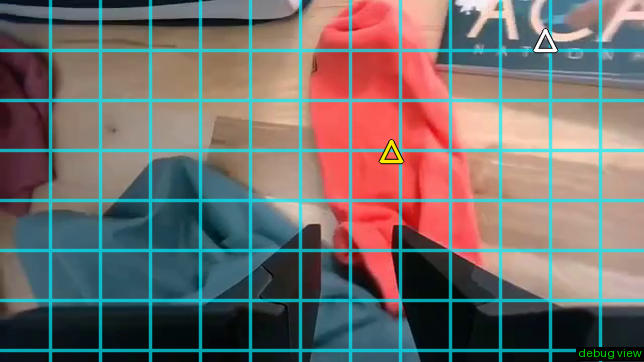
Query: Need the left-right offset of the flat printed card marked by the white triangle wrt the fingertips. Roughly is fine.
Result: I'd say 86 mm to the right.
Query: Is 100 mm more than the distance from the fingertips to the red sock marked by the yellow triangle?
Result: Yep
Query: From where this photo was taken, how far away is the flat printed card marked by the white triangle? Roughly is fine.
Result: Somewhere near 144 mm.
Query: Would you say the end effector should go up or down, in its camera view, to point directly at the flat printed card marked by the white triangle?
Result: The answer is up.
